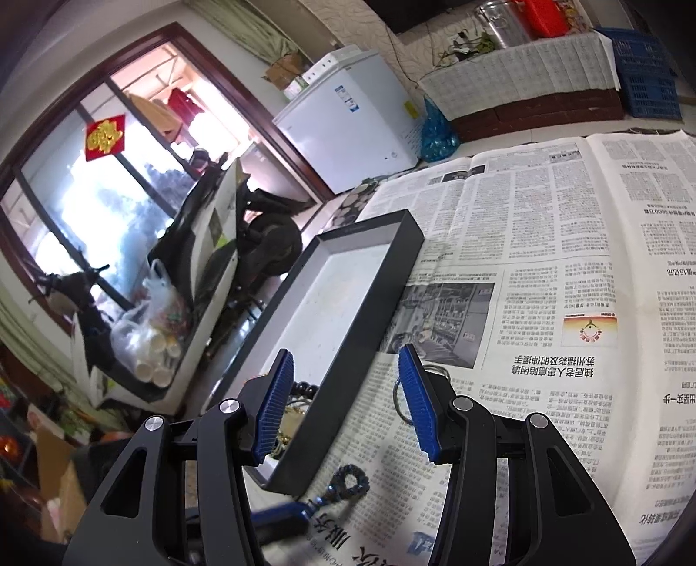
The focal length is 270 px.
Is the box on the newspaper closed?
No, it's open.
Is the scooter at pixel 225,244 in excess of 60 centimeters from the lens? Reply YES or NO.
YES
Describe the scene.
A gripper with blue-padded fingers reaches over a surface covered in Chinese newspapers, where an open box with a dark rim holds some beaded items. Behind it are a parked scooter with plastic bags on it, a white freezer and a cloth-covered stand. A large window with a red decoration lets in bright light on the left.
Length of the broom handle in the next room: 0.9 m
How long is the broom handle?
0.9 m.
the depth at the white chest freezer at pixel 348,125? Reply in plain English.
It's roughly 152.3 centimeters from the lens.
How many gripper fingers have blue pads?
Two.
